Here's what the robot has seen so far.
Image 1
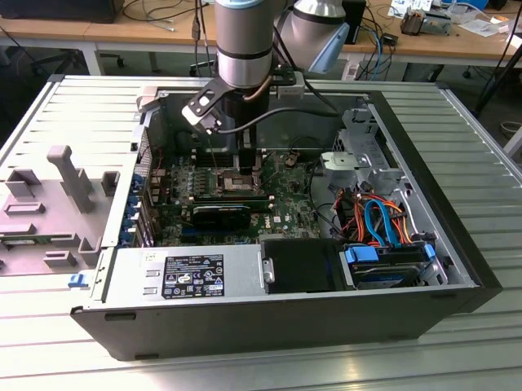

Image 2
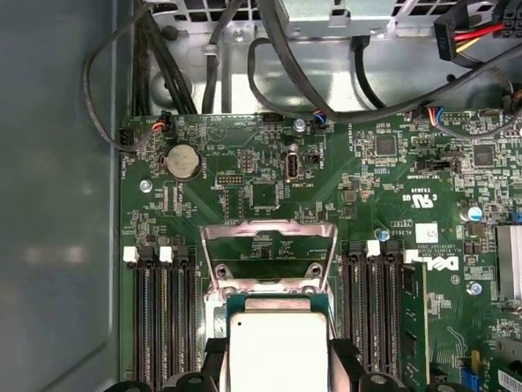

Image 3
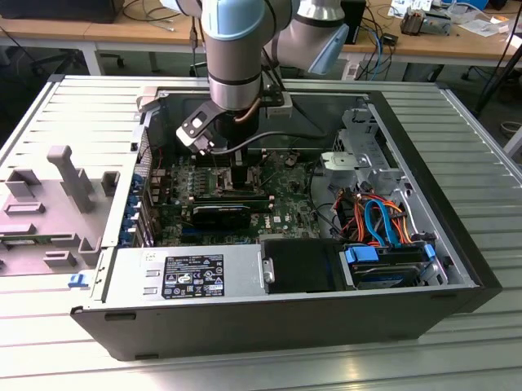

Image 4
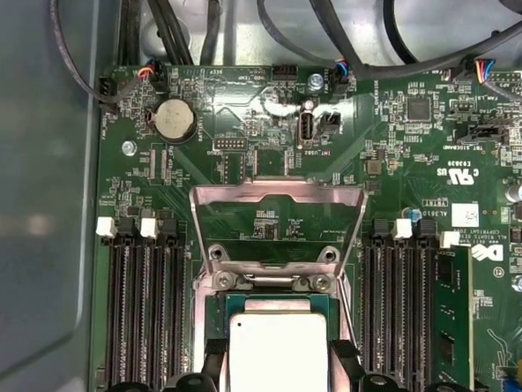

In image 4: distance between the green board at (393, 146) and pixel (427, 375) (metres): 0.11
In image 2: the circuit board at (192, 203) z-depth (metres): 0.21
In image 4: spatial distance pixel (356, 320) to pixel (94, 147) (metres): 0.16
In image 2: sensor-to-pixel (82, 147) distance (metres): 0.17
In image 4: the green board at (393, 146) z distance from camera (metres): 0.18
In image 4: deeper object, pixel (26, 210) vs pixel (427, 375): pixel (427, 375)
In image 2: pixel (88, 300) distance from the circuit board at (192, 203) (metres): 0.08
